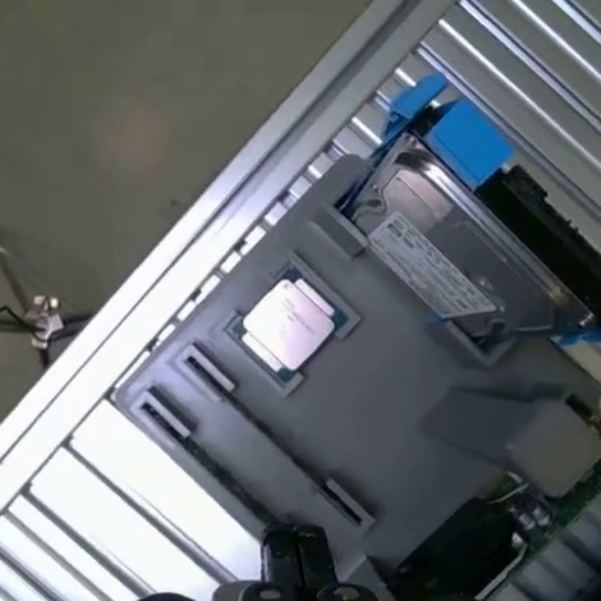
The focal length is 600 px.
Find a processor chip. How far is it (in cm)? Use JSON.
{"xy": [289, 326], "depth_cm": 34.2}
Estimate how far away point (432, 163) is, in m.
0.211
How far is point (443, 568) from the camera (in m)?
0.305
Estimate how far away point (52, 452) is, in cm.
36.4
